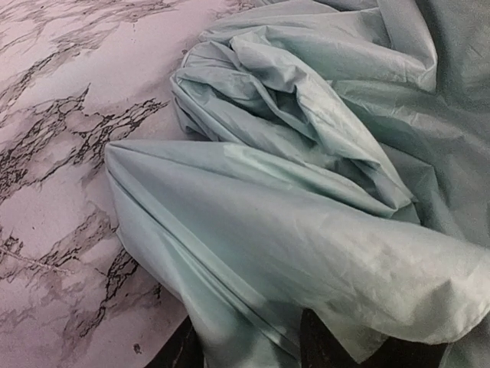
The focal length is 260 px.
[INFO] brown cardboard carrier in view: No
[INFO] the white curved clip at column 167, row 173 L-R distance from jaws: Not in the image
[INFO] marble (x, y): column 53, row 153
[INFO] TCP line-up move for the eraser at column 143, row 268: Not in this picture
